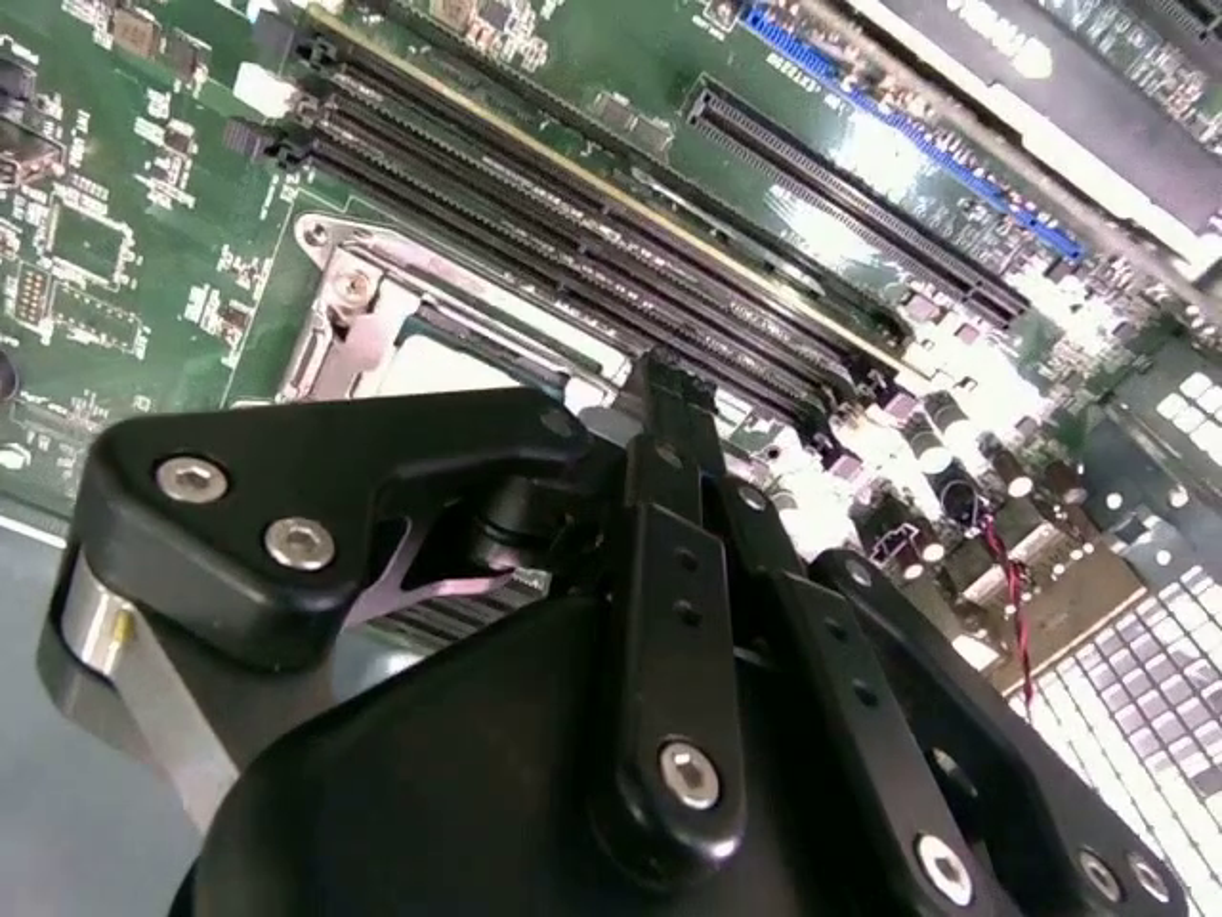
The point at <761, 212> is 0.000 m above the tabletop.
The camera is 0.166 m above the tabletop.
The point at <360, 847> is 0.138 m above the tabletop.
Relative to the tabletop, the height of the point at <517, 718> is 0.123 m.
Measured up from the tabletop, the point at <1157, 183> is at 0.067 m.
